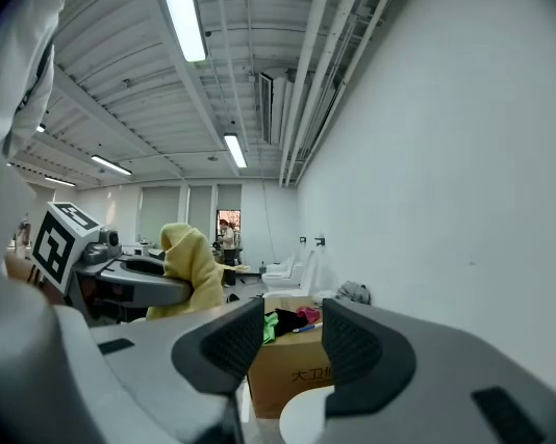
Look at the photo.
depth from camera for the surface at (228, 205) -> Somewhere near 433.0 centimeters.
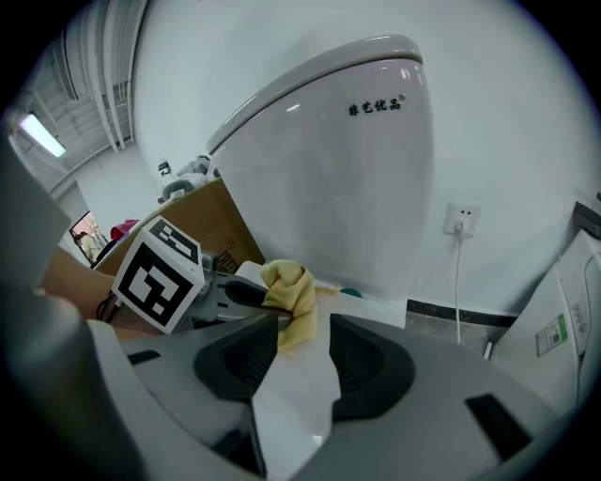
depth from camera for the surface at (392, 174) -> Somewhere near 11.3 centimeters.
